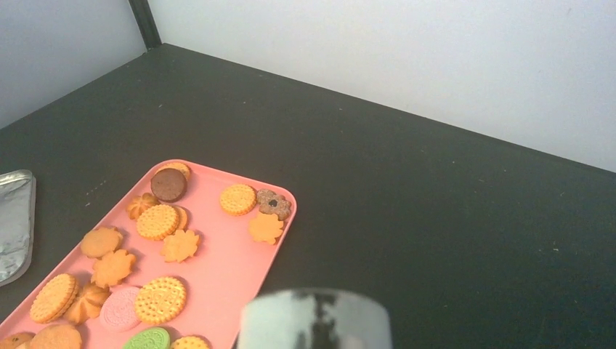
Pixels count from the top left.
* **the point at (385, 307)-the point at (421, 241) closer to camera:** the point at (385, 307)
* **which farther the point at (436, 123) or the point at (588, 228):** the point at (436, 123)
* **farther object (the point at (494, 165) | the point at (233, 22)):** the point at (233, 22)
